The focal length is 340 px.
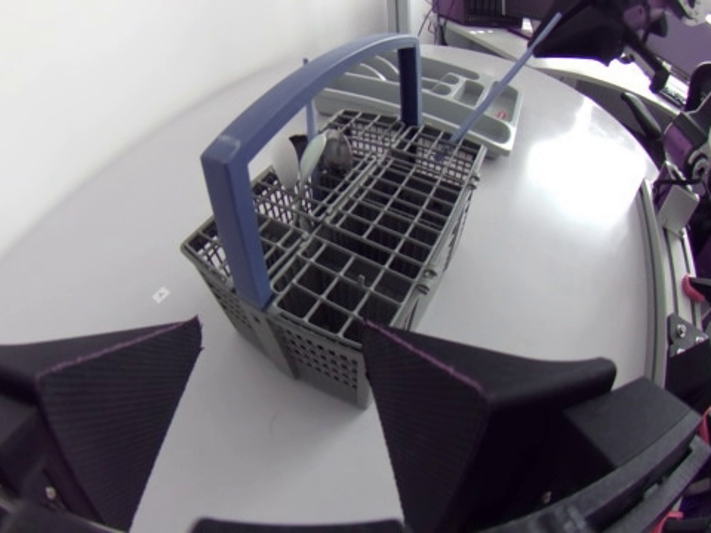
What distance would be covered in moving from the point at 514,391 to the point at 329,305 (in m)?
0.13

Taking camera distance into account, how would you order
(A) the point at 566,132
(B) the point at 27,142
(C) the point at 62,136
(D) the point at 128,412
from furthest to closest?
(A) the point at 566,132 > (C) the point at 62,136 > (B) the point at 27,142 > (D) the point at 128,412

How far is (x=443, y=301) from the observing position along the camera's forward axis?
313 mm

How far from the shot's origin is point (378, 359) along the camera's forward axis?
0.10 metres

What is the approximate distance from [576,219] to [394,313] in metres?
0.36

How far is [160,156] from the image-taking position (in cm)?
49.6

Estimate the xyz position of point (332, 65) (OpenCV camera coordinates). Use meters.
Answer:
(-0.008, -0.100, 0.146)

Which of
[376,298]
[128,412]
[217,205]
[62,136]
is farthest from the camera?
[62,136]

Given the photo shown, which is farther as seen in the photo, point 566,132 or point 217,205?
point 566,132

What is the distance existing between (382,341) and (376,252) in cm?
11.0

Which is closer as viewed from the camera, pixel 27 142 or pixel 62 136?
pixel 27 142

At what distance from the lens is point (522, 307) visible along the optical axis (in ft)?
1.00

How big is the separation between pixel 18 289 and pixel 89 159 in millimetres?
294

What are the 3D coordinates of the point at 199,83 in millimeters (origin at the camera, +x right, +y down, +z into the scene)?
(-340, -414, 615)

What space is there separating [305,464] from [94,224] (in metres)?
0.45

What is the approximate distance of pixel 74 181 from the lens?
0.46 m

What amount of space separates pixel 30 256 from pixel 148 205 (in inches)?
9.60

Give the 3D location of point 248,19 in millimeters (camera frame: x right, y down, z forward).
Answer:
(-241, -610, 634)

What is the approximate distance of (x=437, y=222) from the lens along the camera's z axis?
0.716 ft

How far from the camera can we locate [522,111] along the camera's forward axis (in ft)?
1.86

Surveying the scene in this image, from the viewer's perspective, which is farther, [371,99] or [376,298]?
[371,99]

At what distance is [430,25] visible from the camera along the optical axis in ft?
4.05

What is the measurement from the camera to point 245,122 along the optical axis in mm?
122
